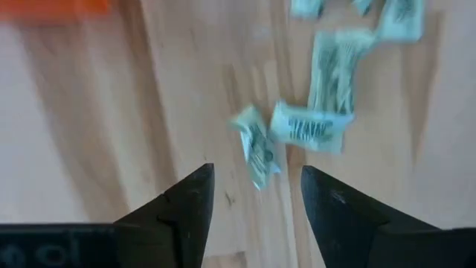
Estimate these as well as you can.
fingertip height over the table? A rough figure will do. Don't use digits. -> eight centimetres
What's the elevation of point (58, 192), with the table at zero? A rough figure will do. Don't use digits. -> zero centimetres
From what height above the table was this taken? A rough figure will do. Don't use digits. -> eighteen centimetres
